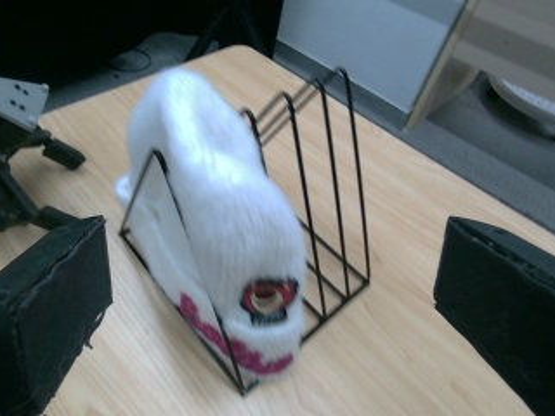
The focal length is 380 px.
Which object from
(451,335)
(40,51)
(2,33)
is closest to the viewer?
(451,335)

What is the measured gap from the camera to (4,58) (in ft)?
3.987

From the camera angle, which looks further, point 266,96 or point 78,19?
point 78,19

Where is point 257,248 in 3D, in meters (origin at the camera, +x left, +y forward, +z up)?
(0.011, 0.196, -0.021)

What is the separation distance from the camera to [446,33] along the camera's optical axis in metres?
1.295

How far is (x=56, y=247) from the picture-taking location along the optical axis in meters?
0.070

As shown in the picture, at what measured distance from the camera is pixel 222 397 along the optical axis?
0.282m

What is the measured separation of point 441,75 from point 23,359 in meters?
1.584

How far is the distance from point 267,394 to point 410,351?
0.129 metres

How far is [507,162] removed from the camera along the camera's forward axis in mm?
1515

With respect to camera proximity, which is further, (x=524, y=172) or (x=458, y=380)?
(x=524, y=172)

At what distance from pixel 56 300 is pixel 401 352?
0.321 metres

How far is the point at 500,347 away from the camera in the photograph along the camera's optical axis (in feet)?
0.250

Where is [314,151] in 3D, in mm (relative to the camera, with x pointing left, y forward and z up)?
(-46, 486, 72)

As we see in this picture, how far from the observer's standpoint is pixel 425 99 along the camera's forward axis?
1.466 meters

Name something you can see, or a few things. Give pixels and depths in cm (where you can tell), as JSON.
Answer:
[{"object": "plush", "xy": [221, 215], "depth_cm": 17.6}, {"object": "black wire rack", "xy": [325, 200]}]

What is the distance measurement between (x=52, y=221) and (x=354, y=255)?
0.290 metres

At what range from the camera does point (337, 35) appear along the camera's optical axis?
1561 mm
